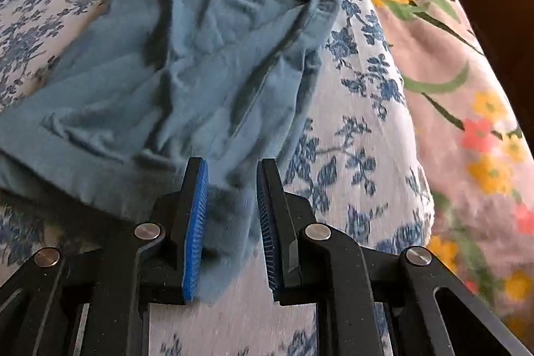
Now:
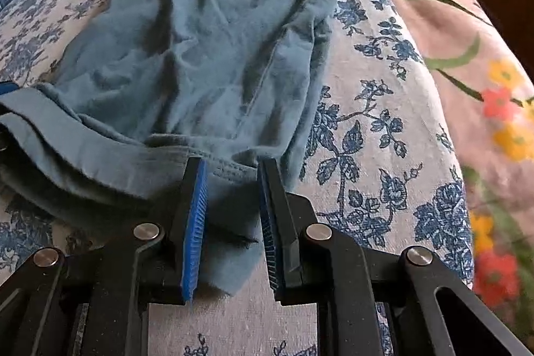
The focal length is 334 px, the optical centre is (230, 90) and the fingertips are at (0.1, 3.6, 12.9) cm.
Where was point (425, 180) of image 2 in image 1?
[388, 219]
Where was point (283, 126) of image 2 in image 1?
[265, 155]
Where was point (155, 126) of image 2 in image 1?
[146, 142]
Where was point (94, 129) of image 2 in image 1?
[85, 147]
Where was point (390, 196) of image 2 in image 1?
[354, 230]
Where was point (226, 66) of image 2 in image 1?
[218, 89]
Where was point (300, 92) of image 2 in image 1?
[285, 121]
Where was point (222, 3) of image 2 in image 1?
[221, 22]
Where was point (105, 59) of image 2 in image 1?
[101, 66]
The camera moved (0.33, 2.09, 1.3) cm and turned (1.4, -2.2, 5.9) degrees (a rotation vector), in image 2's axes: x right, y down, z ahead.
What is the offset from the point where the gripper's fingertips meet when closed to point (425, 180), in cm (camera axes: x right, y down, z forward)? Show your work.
In image 1: (388, 219)
Lens distortion: too large to triangulate
Depth by eye ≈ 14.4 cm
Right of the camera ≈ 9.9 cm
Down from the camera ≈ 4.6 cm
Offset = (right, down, depth) - fingertips = (9.9, 4.6, 14.4) - (0.1, 3.6, 12.9) = (9.8, 1.0, 1.5) cm
Is that point where the fingertips would close? no
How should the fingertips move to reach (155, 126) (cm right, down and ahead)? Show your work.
In image 1: (146, 142)
Lens distortion: small
Corrected for the turn = (146, 142) rotated by (-1.4, 2.2, -5.9) degrees = (165, 158)
Disparity in y = 158 - 126 = 32 px
Pixels from centre = 158 - 90 = 68 px
Depth = (focal length · move down - pixels from centre · move ahead) / disparity = (334 · 2.09 - 68 · 1.3) / 32 = (698.06 - 88.4) / 32 = 609.66 / 32 = 19.1 cm
Right of the camera = (x - centre x) · depth / focal length = (155 - 230) · 19.1 / 334 = -4.3 cm
Down from the camera = (y - centre y) · depth / focal length = (126 - 90) · 19.1 / 334 = 2.1 cm
Offset = (right, down, depth) - fingertips = (-4.3, 2.1, 19.1) - (0.1, 3.6, 12.9) = (-4.4, -1.5, 6.2) cm
Is that point where the fingertips would close? no
